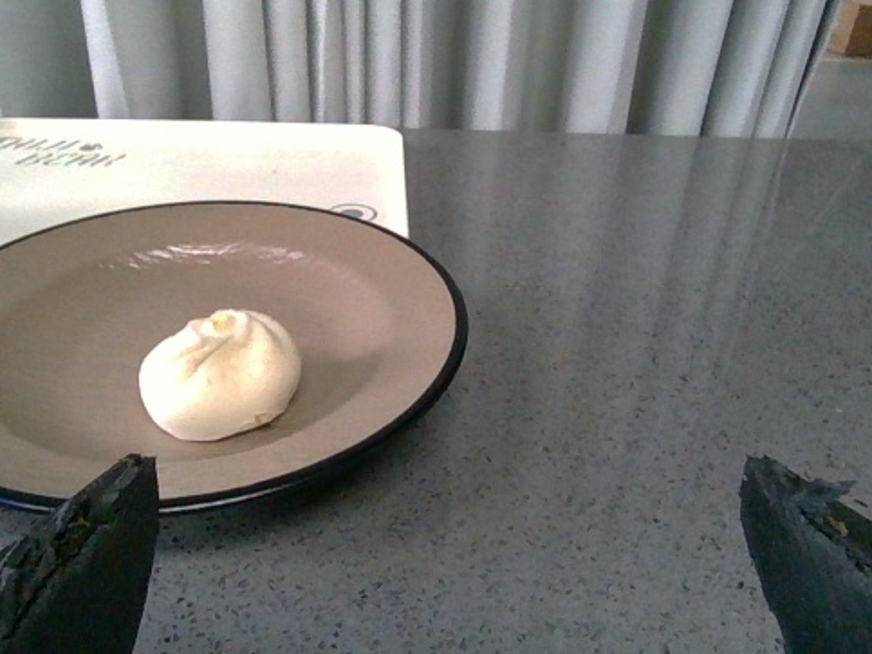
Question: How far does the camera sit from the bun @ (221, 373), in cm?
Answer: 24.7 cm

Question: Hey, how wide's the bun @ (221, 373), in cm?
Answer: 5.9 cm

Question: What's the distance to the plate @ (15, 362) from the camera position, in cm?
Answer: 29.1 cm

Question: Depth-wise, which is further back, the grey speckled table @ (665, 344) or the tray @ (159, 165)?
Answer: the tray

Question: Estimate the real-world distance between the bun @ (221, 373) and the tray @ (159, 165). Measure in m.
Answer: 0.391 m

